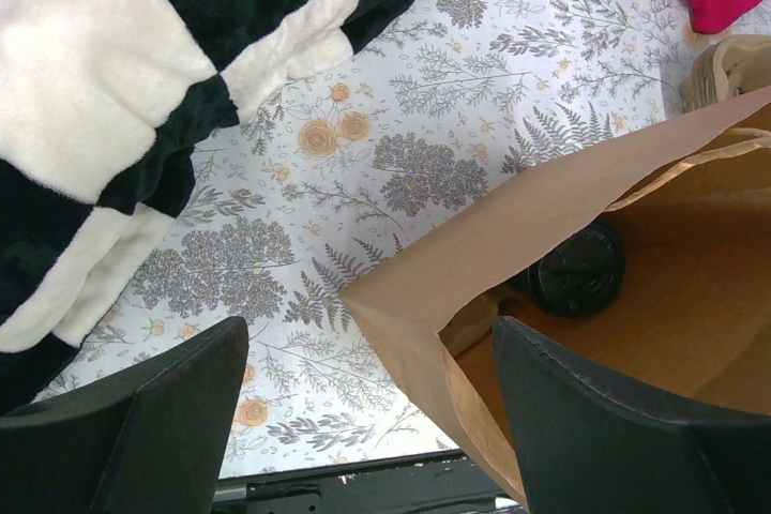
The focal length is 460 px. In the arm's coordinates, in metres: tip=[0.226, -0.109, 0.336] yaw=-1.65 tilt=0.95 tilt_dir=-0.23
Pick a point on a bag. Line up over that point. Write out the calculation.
Bag: at (709, 184)
Spot straight below the gripper: (310, 299)
Offset right in the image: about 0.267 m
Offset up in the image: about 0.084 m
Image right, in the arm's axes = (cos(yaw), sin(yaw)) = (cos(-1.65), sin(-1.65)) = (-0.079, -0.997)
Image up, in the arm's axes = (-sin(yaw), cos(yaw)) = (0.997, -0.079)
Move = offset right * image right + offset up * image up = 0.267 * (-0.079, -0.997) + 0.084 * (0.997, -0.079) = (0.063, -0.273) m
Goal = tip + move = (0.226, -0.109) + (0.063, -0.273) = (0.289, -0.382) m
Distance to move = sqrt(0.063^2 + (-0.273)^2) = 0.280 m
Already lined up (within 0.02 m)? 0.280 >= 0.02, so no
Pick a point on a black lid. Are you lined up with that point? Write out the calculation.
Black lid: at (574, 277)
Spot straight below the gripper: (310, 299)
Offset right in the image: about 0.201 m
Offset up in the image: about 0.020 m
Image right, in the arm's axes = (cos(yaw), sin(yaw)) = (cos(-1.65), sin(-1.65)) = (-0.079, -0.997)
Image up, in the arm's axes = (-sin(yaw), cos(yaw)) = (0.997, -0.079)
Move = offset right * image right + offset up * image up = 0.201 * (-0.079, -0.997) + 0.020 * (0.997, -0.079) = (0.004, -0.202) m
Goal = tip + move = (0.226, -0.109) + (0.004, -0.202) = (0.230, -0.311) m
Distance to move = sqrt(0.004^2 + (-0.202)^2) = 0.202 m
Lined up (within 0.02 m)? 0.202 >= 0.02, so no
